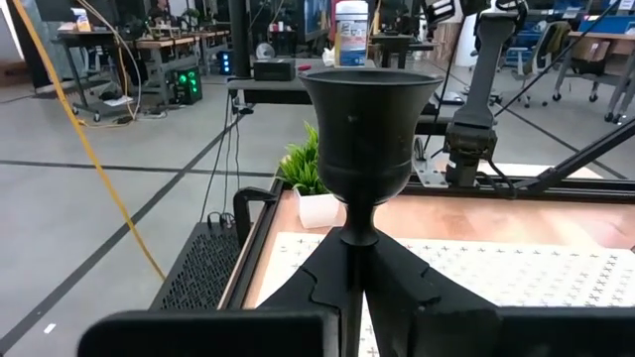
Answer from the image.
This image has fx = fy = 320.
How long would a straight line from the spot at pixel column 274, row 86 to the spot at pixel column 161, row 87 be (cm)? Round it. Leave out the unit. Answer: 420
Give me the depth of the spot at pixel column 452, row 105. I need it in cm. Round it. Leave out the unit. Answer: 102
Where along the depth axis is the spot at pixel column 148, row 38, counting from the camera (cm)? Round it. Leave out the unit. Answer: 441
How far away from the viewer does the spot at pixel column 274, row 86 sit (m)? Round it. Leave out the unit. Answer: 0.94
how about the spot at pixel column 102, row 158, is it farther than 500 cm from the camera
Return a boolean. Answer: False
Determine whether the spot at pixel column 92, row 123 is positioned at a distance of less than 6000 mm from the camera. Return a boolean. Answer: True
